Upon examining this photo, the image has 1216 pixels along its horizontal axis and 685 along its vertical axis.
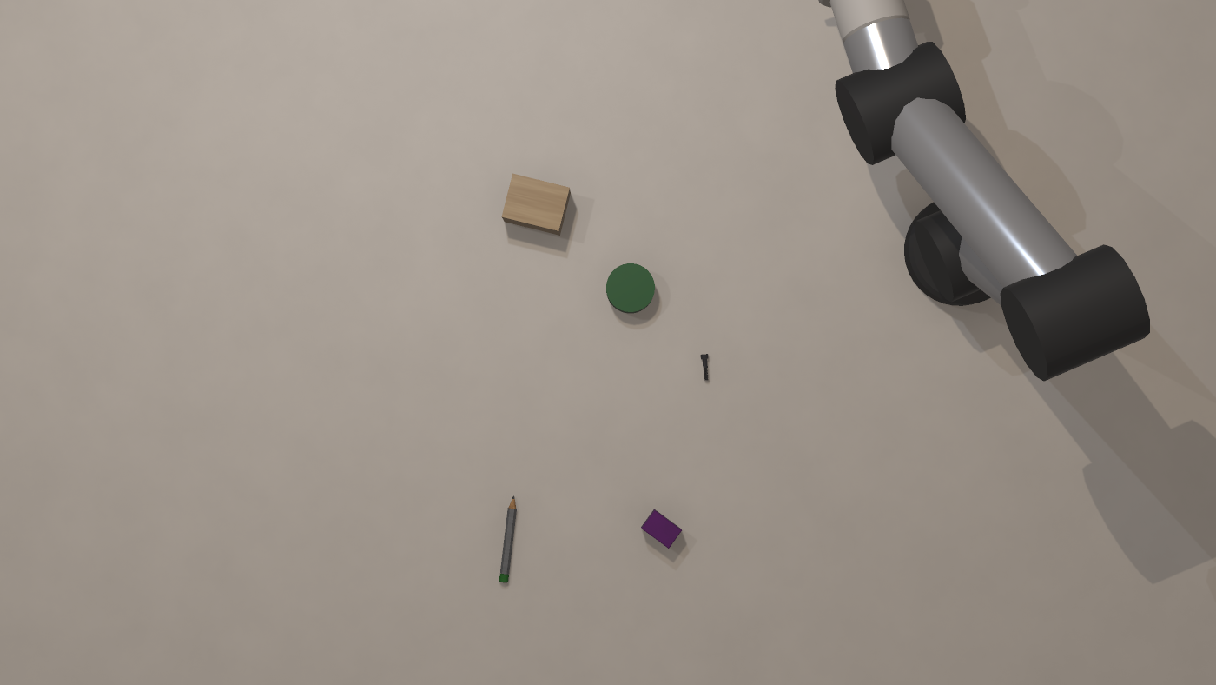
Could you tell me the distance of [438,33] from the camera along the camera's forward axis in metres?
1.729

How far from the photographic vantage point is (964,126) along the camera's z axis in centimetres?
151.2

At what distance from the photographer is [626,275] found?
1693 millimetres

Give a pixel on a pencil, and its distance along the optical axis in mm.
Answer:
[508, 542], 1701 mm

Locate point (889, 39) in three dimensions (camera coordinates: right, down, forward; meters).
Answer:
(0.256, -0.274, 1.542)

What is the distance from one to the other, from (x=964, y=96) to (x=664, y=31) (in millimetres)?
311

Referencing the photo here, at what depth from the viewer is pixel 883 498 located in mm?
1711

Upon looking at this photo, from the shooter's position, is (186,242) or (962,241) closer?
(962,241)

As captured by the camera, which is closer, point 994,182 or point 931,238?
point 994,182

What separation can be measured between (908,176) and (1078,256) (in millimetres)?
337

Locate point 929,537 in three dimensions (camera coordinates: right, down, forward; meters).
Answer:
(0.323, 0.196, 1.709)

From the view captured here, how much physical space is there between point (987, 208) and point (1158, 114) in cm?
38.1

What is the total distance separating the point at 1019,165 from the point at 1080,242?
0.099 m

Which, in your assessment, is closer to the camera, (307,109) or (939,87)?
(939,87)

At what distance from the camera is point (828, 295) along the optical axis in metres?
1.719

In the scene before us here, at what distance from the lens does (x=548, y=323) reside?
171.8cm

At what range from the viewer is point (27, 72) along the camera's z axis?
172.8 cm

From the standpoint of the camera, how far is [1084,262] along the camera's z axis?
1.395 meters
